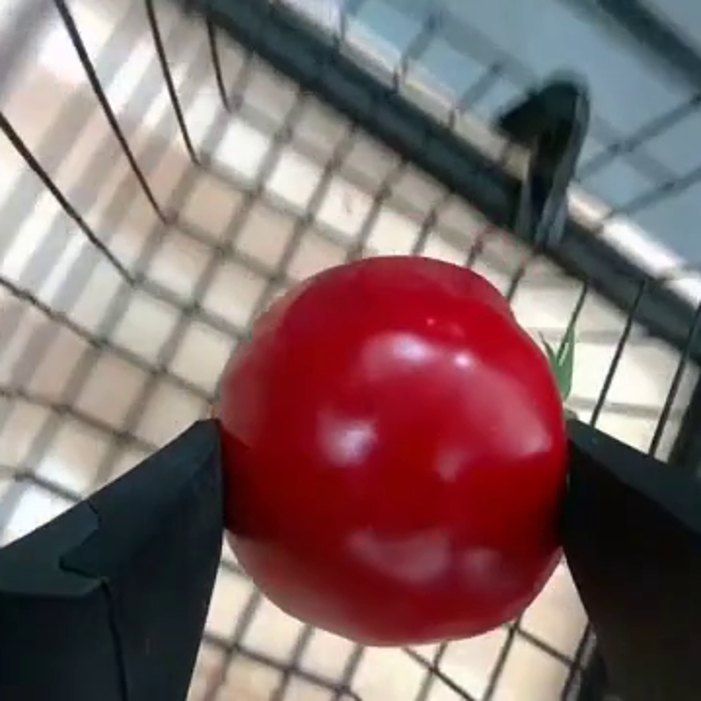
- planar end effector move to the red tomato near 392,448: left 0.3 cm / up 1.1 cm
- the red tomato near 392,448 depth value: 9.0 cm
